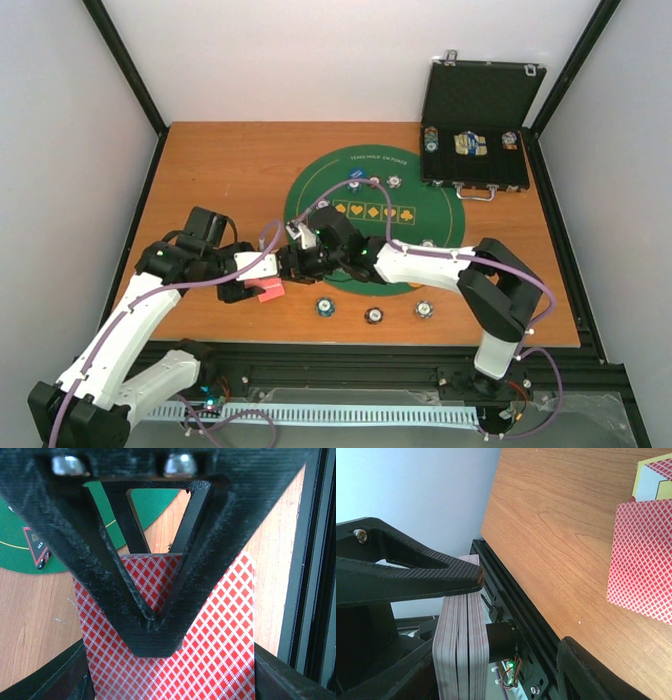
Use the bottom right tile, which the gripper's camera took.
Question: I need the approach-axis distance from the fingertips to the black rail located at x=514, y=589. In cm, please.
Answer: 24.5 centimetres

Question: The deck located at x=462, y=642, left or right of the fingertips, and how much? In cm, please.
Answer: left: 1.2 centimetres

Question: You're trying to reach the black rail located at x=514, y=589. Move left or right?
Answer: right

